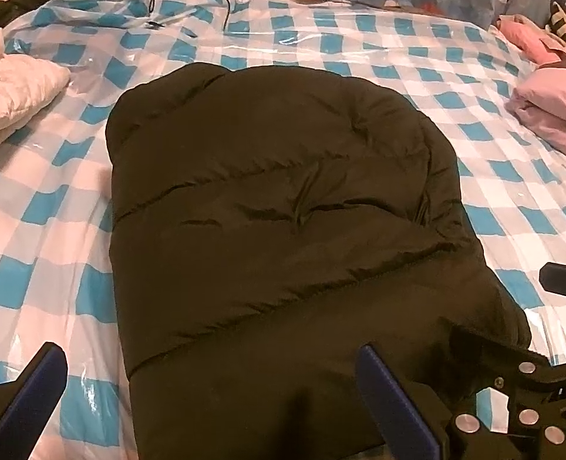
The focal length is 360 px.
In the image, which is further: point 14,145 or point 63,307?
point 14,145

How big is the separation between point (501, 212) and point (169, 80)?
17.77 inches

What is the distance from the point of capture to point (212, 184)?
22.6 centimetres

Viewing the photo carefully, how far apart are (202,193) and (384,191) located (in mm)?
118

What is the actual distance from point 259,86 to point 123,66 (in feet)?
1.469

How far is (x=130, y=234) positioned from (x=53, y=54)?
1.748 ft

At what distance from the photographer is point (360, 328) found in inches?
6.29

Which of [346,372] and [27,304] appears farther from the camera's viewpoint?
[27,304]

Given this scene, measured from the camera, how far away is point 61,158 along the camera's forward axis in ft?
1.390

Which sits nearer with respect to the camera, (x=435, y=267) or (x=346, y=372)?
(x=346, y=372)

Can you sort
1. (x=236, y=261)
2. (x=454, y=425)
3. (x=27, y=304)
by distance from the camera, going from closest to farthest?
(x=454, y=425)
(x=236, y=261)
(x=27, y=304)

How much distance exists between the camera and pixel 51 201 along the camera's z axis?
0.366m

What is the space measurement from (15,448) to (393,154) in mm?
275

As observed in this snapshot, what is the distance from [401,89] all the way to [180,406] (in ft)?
2.420

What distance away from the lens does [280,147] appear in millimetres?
245

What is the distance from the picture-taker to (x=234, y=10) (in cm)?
86.7

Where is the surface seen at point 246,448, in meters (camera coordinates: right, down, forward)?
(-0.012, 0.097, 0.140)

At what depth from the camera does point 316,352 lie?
6.01 inches

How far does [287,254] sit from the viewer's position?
0.621ft

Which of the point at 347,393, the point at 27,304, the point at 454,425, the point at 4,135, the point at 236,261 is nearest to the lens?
the point at 454,425

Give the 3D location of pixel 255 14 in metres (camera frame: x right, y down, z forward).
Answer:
(-0.046, -0.579, 0.854)

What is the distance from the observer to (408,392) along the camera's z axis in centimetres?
8.4

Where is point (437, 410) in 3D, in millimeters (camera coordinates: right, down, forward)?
(40, 43, 76)
